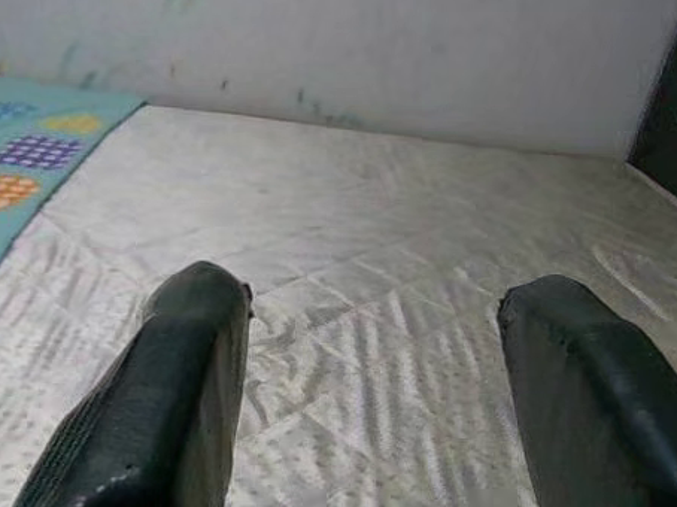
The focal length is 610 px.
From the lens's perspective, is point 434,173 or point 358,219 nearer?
point 358,219

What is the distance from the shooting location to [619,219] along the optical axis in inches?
47.05

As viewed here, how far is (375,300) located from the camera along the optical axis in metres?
0.804

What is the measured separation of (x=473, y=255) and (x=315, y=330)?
0.349m

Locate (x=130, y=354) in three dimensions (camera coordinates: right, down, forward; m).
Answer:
(-0.024, 0.012, 0.070)

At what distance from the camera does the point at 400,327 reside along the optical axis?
76.1 cm

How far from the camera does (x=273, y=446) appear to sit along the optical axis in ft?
1.830

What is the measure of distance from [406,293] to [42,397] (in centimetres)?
46.7

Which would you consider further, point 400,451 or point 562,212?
point 562,212

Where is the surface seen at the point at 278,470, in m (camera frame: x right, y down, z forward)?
(-0.054, 0.193, 0.534)

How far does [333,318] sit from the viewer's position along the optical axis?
75.5 cm

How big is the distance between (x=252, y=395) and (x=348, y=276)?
0.280 meters

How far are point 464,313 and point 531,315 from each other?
73.6 centimetres

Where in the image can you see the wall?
(297,8)

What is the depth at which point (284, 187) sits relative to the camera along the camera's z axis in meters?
1.088

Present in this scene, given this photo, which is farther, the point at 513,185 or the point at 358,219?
the point at 513,185

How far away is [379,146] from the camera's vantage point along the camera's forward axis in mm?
1374

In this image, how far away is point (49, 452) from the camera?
6.2 centimetres
